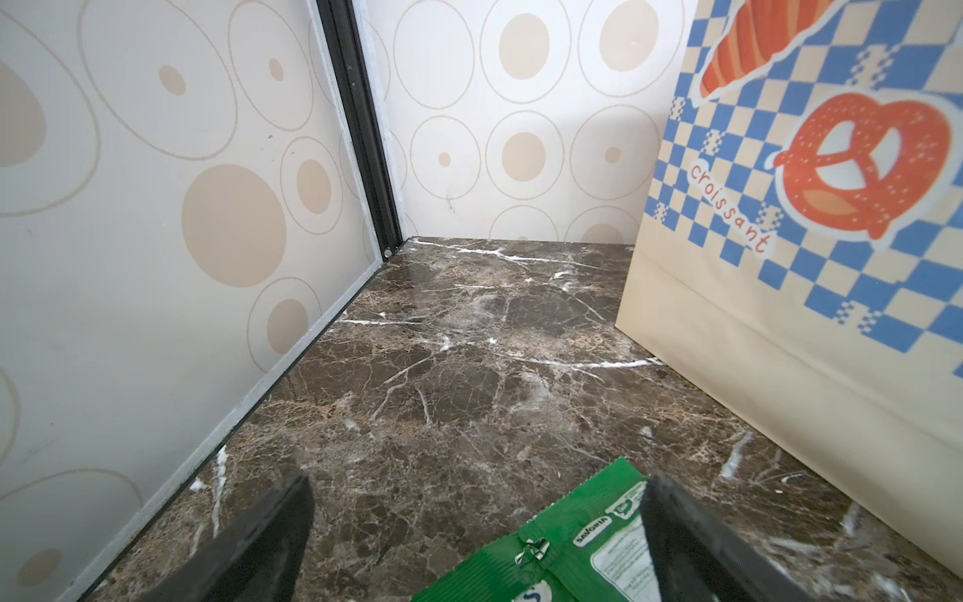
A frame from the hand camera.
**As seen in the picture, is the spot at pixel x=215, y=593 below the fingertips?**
Yes.

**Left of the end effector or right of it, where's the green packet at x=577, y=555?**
Right.

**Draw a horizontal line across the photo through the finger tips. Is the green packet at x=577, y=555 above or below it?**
Below.

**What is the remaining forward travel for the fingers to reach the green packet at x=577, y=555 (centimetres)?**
Approx. 2.5 cm.

